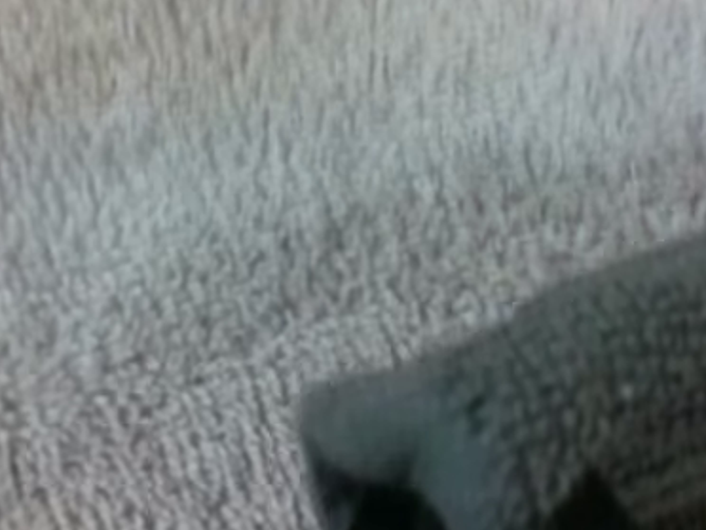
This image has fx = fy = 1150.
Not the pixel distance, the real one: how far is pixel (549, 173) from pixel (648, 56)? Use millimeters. Estimated: 27 mm.
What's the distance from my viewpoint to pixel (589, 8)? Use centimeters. 18.2 cm or so.
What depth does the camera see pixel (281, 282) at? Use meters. Roughly 0.166 m from the viewpoint.
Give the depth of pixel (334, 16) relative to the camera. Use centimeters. Roughly 17.3 cm from the viewpoint.
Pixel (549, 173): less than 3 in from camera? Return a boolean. False
